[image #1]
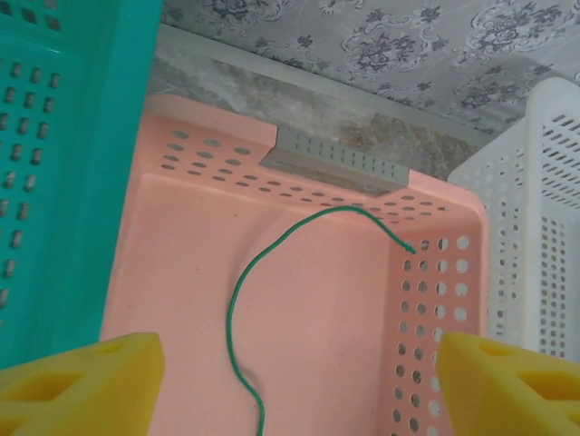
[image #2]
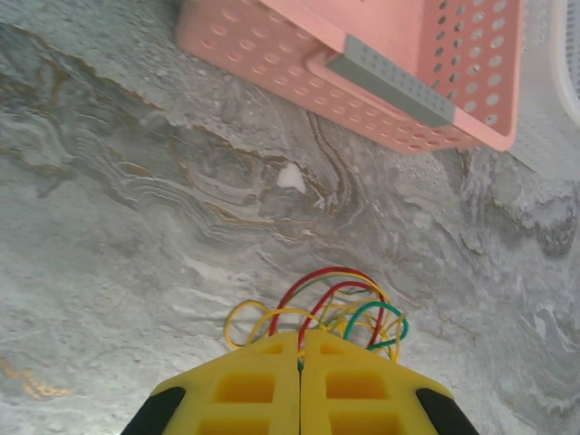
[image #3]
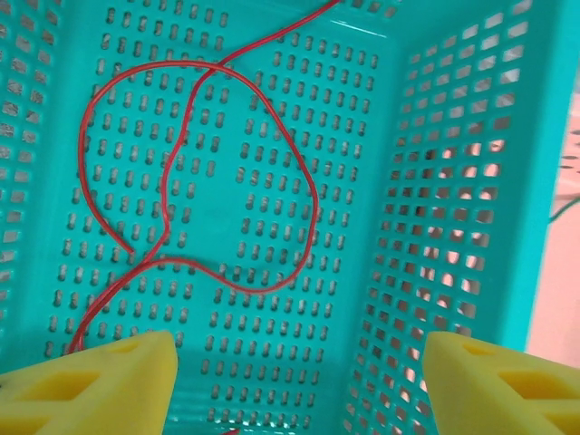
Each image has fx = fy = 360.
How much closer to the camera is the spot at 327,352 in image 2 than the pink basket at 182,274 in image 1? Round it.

14 cm.

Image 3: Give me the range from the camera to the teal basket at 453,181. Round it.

18 cm.

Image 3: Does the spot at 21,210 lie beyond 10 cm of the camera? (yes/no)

Yes.

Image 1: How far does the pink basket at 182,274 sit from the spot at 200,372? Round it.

6 cm.

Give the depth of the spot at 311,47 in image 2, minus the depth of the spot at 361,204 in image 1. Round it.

-7 cm.

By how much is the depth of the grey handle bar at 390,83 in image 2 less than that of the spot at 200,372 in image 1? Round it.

5 cm.

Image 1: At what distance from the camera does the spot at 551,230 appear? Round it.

37 cm.

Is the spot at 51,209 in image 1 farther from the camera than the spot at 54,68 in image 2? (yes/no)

Yes.

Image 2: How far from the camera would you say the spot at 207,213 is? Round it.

20 cm.

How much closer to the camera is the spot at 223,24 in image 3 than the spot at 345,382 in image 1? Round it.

4 cm.

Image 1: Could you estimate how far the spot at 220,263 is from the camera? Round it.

23 cm.

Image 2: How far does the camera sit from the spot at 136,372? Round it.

17 cm.

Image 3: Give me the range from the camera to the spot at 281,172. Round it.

22 cm.

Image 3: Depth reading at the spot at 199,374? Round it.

22 cm.

